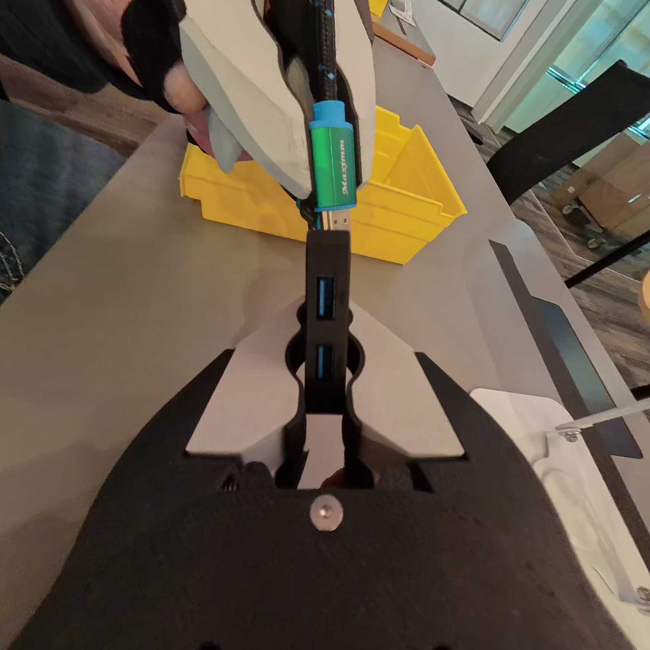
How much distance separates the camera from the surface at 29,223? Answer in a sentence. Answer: That's 23.9cm.
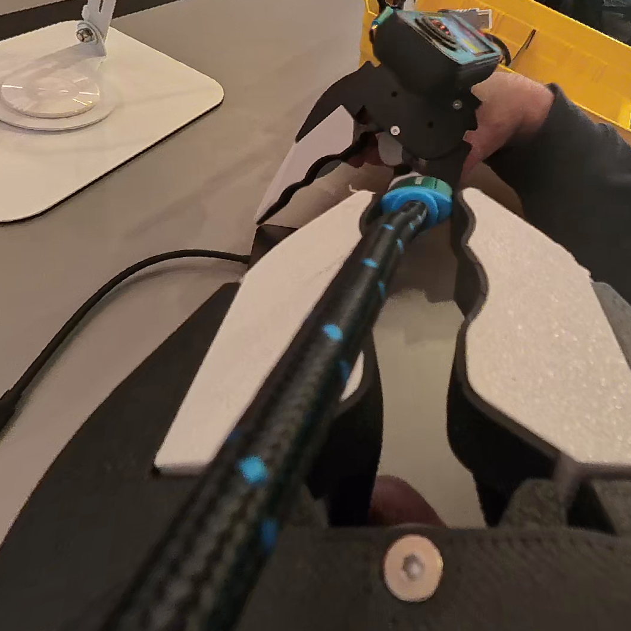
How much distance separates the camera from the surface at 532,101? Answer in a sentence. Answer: That's 29.6cm.
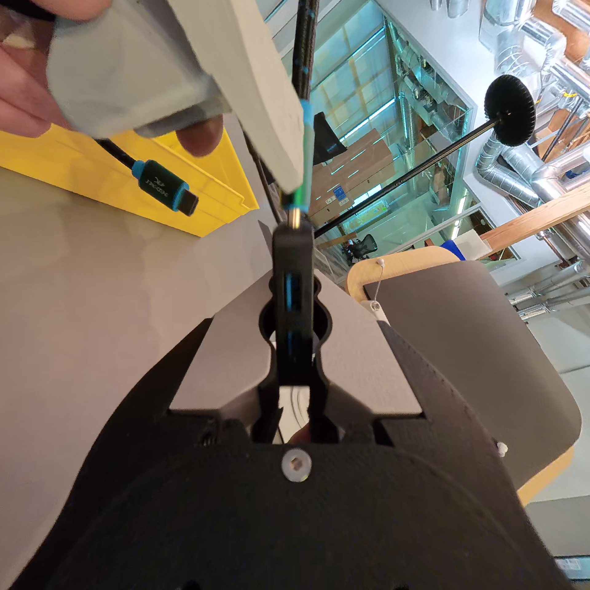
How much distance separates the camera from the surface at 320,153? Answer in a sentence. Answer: That's 111.6cm.
